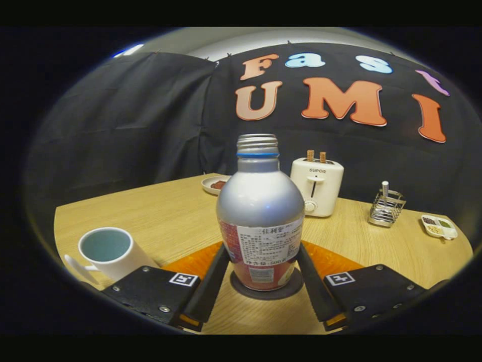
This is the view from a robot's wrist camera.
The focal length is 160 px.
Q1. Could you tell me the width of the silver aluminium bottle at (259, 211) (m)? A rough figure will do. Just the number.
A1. 0.06

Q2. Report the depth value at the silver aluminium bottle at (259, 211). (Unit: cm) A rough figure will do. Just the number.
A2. 10

